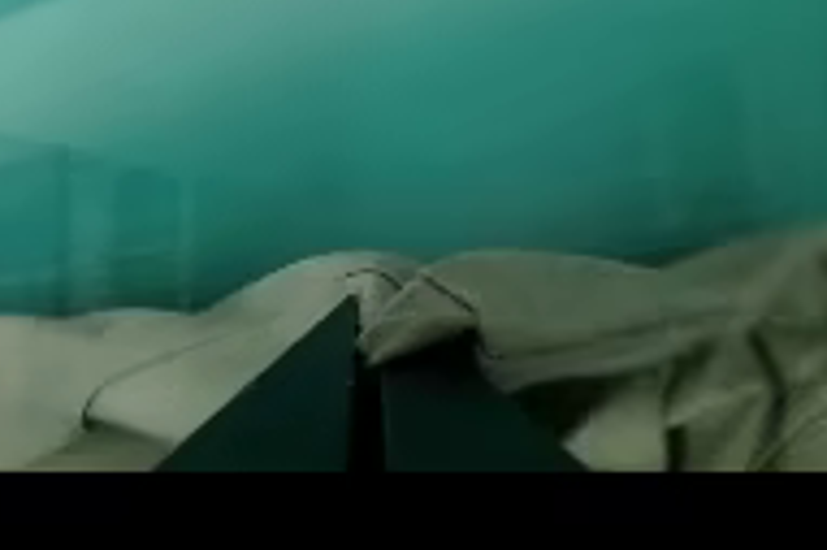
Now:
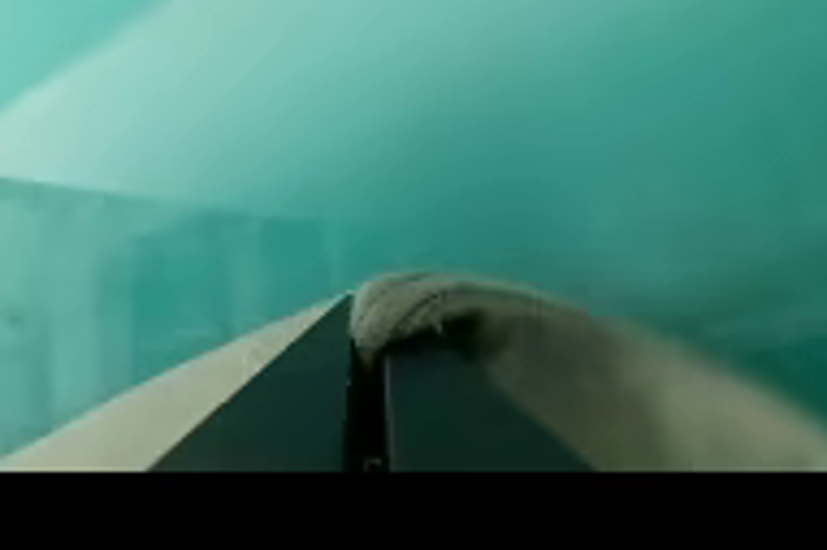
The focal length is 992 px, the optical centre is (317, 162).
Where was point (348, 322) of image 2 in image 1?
on the gripper
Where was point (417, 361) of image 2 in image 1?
on the gripper
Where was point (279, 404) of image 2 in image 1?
on the gripper
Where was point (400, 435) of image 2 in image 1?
on the gripper
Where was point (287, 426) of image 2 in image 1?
on the gripper
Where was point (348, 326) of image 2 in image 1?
on the gripper
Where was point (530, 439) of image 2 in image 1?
on the gripper
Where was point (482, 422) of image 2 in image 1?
on the gripper
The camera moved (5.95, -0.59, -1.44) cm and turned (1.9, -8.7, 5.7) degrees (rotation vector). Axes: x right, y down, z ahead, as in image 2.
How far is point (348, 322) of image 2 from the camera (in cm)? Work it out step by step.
Match in image 1: it moves with the camera, so can't triangulate
Depth ≈ 17.9 cm
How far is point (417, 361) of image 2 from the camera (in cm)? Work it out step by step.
Match in image 1: it moves with the camera, so can't triangulate
Depth ≈ 16.0 cm
